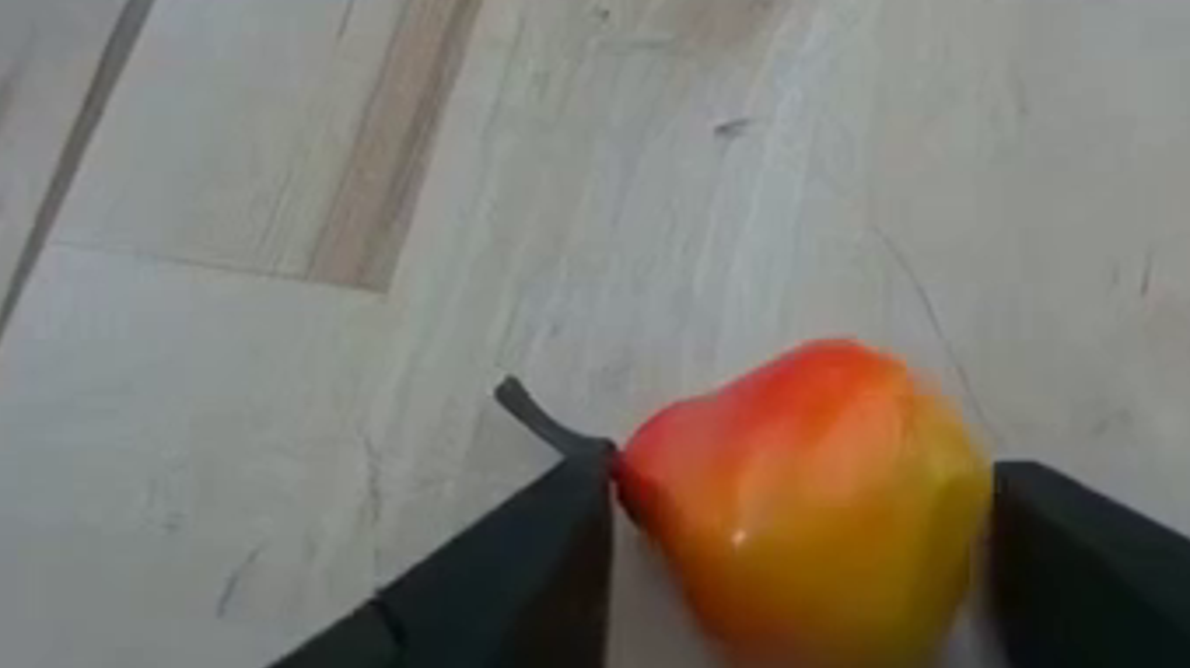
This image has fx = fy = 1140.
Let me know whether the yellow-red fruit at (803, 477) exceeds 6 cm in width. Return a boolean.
False
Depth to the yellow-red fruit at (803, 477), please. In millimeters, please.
88 mm
